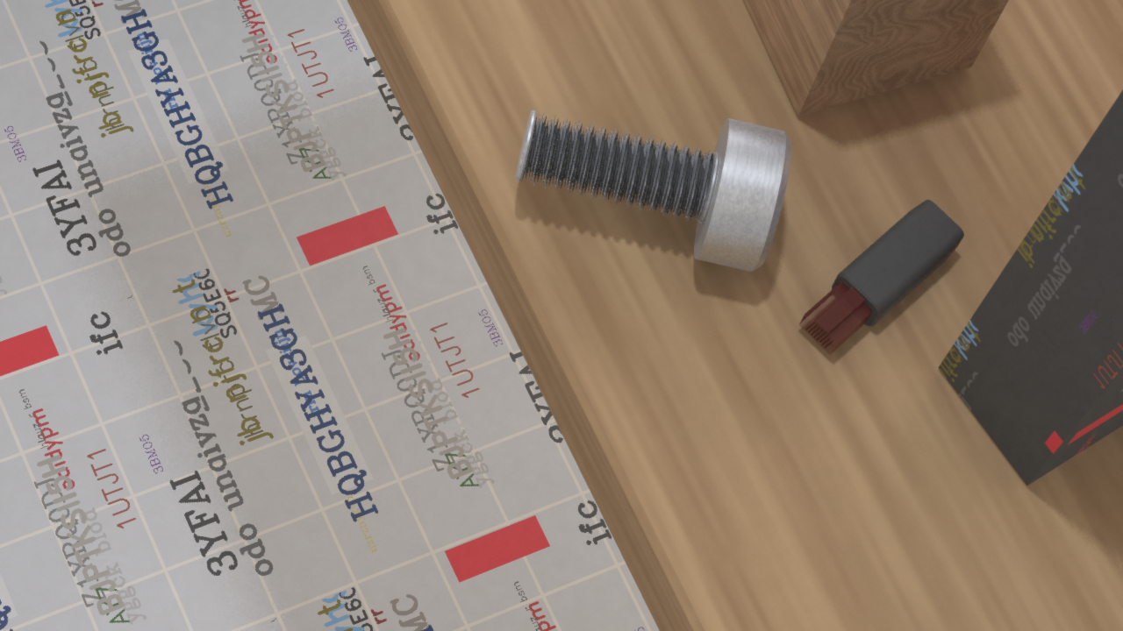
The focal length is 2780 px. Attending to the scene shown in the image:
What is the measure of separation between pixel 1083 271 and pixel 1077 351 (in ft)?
0.09

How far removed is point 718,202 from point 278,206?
0.97m

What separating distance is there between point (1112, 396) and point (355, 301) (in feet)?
3.23

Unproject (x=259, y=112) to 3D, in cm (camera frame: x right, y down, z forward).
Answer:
(-18.3, -12.3, 168.0)

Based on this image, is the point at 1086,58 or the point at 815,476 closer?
the point at 815,476

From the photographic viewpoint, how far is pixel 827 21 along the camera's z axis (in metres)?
0.73

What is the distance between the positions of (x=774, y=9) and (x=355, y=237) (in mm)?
913

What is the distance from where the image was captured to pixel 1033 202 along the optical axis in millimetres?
767

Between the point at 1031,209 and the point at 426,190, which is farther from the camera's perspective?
the point at 426,190

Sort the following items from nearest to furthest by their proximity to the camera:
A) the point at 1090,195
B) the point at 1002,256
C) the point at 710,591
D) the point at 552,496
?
the point at 1090,195
the point at 710,591
the point at 1002,256
the point at 552,496

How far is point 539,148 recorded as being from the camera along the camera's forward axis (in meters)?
0.72

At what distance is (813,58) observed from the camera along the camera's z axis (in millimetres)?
744

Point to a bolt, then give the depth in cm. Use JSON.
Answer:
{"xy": [676, 180], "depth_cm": 72.4}

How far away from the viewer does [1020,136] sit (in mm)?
775

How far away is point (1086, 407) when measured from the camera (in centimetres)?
68.3

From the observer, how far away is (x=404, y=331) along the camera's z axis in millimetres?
1633

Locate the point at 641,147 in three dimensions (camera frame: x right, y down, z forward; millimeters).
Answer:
(21, -44, 729)

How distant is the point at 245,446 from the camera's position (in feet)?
5.21
